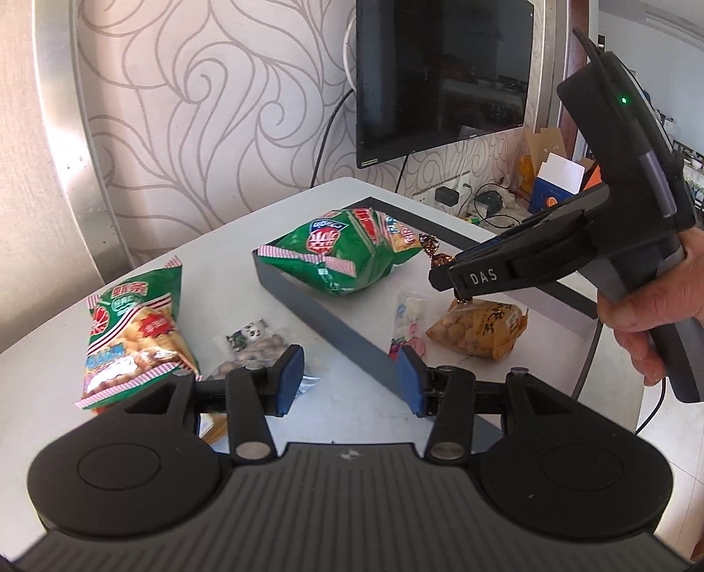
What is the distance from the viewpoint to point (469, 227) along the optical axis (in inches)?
16.90

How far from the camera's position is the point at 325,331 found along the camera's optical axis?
0.872ft

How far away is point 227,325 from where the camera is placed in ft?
0.957

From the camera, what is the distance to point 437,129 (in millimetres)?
735

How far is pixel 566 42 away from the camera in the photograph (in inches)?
46.28

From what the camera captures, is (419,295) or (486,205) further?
(486,205)

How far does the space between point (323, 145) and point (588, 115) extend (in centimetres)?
54.6

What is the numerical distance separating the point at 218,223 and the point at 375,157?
13.12 inches

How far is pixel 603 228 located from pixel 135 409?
167 millimetres

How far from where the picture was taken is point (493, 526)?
0.121 ft

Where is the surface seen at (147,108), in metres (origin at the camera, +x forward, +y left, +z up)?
(0.370, 0.301, 0.248)

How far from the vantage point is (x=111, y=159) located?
0.367 metres

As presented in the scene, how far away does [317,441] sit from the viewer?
0.203 metres

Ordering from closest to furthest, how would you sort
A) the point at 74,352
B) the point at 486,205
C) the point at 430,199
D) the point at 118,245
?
the point at 74,352
the point at 118,245
the point at 430,199
the point at 486,205

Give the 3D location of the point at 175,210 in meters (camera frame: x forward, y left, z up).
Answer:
(0.486, 0.294, 0.108)

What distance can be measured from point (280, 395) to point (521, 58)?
130.2 centimetres

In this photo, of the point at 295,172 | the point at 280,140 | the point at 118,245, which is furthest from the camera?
the point at 295,172

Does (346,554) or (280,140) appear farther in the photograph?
(280,140)

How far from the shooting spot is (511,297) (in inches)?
12.18

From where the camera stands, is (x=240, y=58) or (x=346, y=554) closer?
(x=346, y=554)

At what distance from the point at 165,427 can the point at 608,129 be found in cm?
15.9

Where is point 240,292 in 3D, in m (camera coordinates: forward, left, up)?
(0.329, 0.116, -0.017)

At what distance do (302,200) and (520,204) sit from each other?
1168 mm
